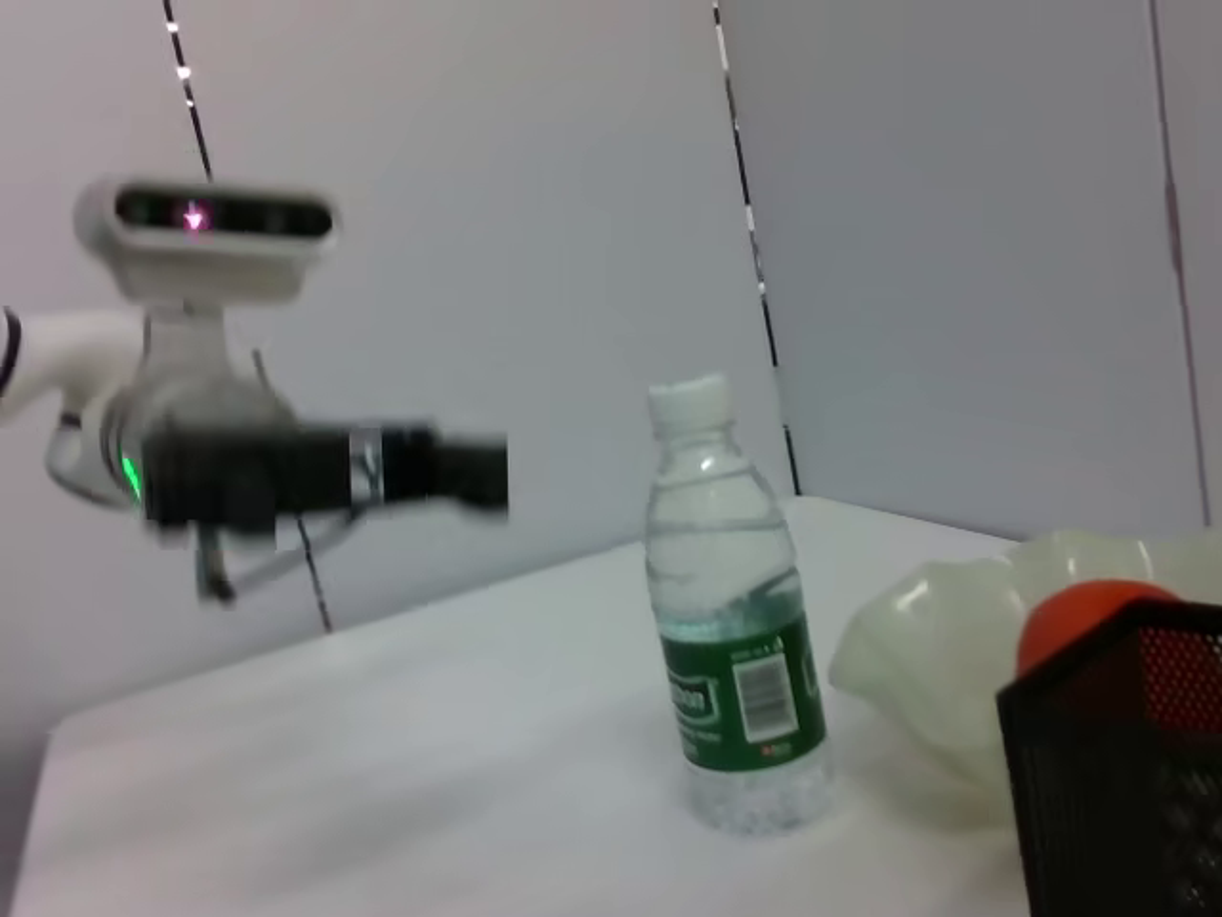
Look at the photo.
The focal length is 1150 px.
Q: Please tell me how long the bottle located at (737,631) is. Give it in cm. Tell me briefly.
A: 17.9 centimetres end to end.
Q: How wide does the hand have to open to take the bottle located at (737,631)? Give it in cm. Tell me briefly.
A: Around 5.7 centimetres, I'd say.
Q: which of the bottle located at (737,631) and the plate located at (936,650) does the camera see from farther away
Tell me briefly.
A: The plate is further away.
